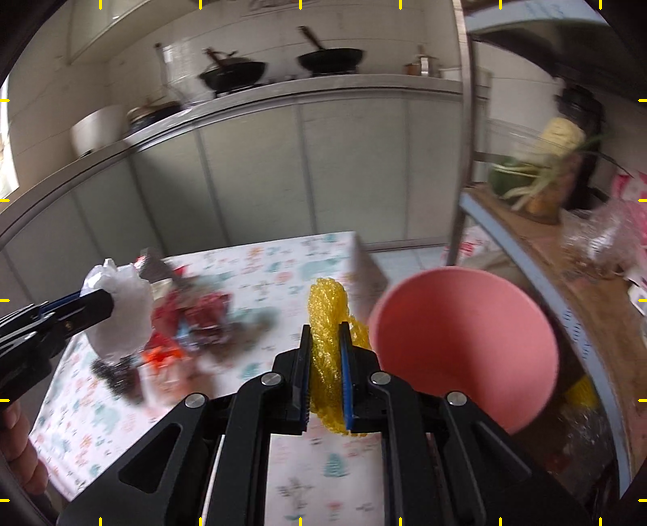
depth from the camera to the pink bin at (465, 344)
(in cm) 32.9
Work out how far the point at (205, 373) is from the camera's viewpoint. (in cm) 23.3
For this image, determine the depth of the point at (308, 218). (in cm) 102.4
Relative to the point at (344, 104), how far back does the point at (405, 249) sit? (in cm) 39.1
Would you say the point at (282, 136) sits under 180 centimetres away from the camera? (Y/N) Y.
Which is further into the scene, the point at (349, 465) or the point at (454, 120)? point at (454, 120)
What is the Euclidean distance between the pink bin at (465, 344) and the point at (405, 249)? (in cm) 84.6
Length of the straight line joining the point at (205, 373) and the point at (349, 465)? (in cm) 17.5
